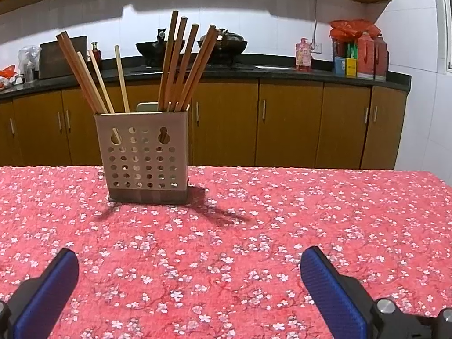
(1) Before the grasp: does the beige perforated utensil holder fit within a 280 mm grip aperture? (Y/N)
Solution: Y.
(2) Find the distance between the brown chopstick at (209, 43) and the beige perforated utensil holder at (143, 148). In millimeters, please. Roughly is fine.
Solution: 173
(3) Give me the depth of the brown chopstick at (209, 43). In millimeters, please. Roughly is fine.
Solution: 286
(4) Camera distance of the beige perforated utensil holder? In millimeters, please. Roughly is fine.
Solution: 381
